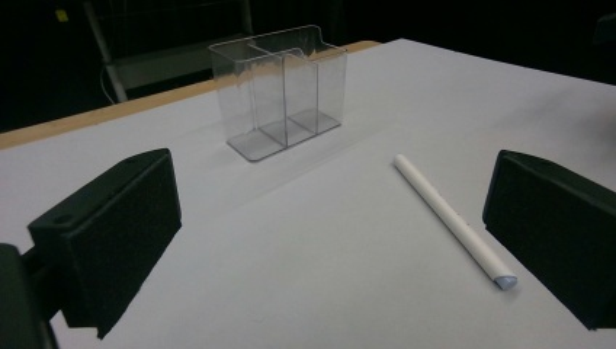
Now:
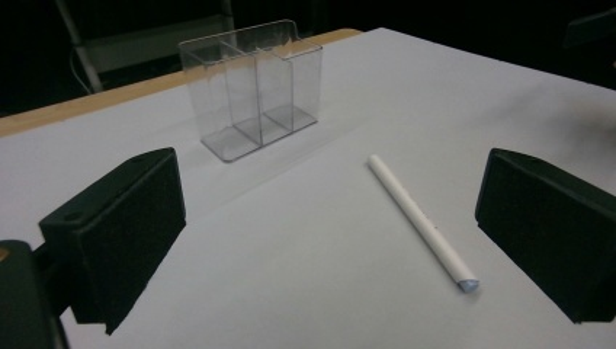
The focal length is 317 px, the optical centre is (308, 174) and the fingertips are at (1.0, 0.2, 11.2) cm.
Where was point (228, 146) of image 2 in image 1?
[254, 147]
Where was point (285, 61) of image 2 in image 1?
[311, 63]
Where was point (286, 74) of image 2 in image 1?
[312, 77]
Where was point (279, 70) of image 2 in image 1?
[305, 74]
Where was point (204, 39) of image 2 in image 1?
[234, 43]
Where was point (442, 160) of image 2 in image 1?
[468, 161]
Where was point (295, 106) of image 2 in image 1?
[319, 110]
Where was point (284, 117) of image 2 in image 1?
[308, 120]
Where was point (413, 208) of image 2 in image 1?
[443, 206]
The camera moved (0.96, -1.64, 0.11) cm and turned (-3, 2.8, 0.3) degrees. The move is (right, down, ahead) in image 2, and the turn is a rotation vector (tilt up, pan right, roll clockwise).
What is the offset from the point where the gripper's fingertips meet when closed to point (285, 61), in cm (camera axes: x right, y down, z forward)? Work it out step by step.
Same point in image 1: (311, 63)
Lens distortion: small
Corrected for the turn = (311, 63) rotated by (3, -2.8, -0.3) degrees = (295, 44)
Parallax in y = 44 − 61 = -17 px
Pixels from centre = 44 − 174 = -130 px
Depth = (focal length × move down − pixels from centre × move ahead) / parallax = (317 × (-1.64) − (-130) × 0.11) / (-17) = (-519.88 − (-14.3)) / (-17) = -505.58 / (-17) = 29.7 cm
Right of the camera = (x − centre x) × depth / focal length = (285 − 308) × 29.7 / 317 = -2.2 cm
Down from the camera = (y − centre y) × depth / focal length = (61 − 174) × 29.7 / 317 = -10.6 cm
From the fingertips = (right, down, depth) − fingertips = (-2.2, -10.6, 29.7) − (1.0, 0.2, 11.2) = (-3.2, -10.8, 18.5) cm
Would closing now pinch that exact spot? no
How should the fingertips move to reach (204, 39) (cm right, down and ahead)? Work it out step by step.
Same point in image 1: (234, 43)
Lens distortion: small
Corrected for the turn = (234, 43) rotated by (3, -2.8, -0.3) degrees = (215, 22)
Parallax in y = 22 − 39 = -17 px
Pixels from centre = 22 − 174 = -152 px
Depth = (focal length × move down − pixels from centre × move ahead) / parallax = (317 × (-1.64) − (-152) × 0.11) / (-17) = (-519.88 − (-16.72)) / (-17) = -503.16 / (-17) = 29.6 cm
Right of the camera = (x − centre x) × depth / focal length = (204 − 308) × 29.6 / 317 = -9.7 cm
Down from the camera = (y − centre y) × depth / focal length = (39 − 174) × 29.6 / 317 = -12.6 cm
From the fingertips = (right, down, depth) − fingertips = (-9.7, -12.6, 29.6) − (1.0, 0.2, 11.2) = (-10.7, -12.8, 18.4) cm
Would closing now pinch that exact spot? no
